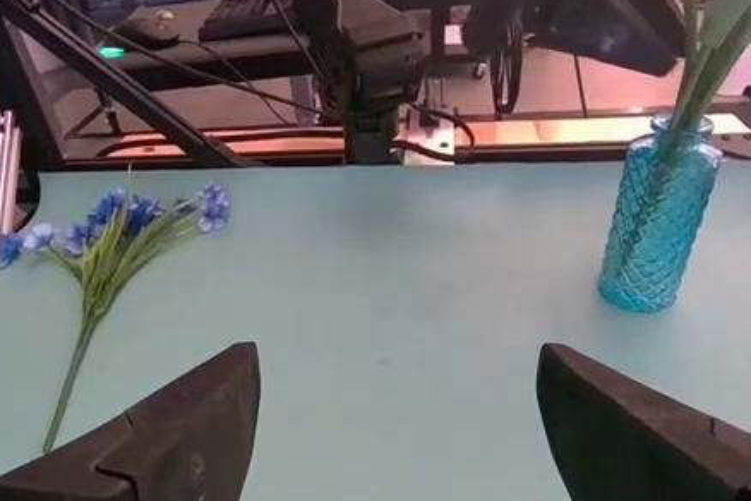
how much left or right till im lined up with the vase located at (x=655, y=222)
Give it in cm. A rough figure will do.
I'd say 19 cm to the right.
Along the tool's pointing axis, how far past the tip is the vase located at (x=655, y=222) (cm)? A rough figure will do.
26 cm ahead.
